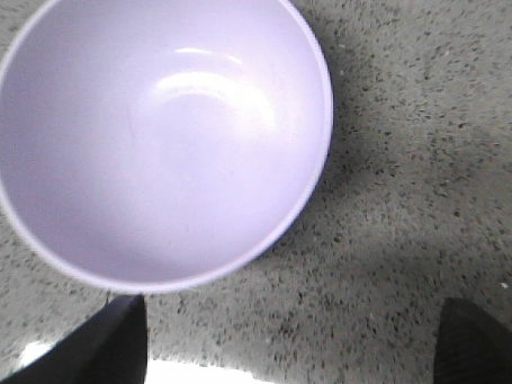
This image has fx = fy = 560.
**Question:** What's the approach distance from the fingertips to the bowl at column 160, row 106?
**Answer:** That'd be 16.6 centimeters.

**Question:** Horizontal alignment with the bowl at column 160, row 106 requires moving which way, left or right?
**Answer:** Going by the photo, left.

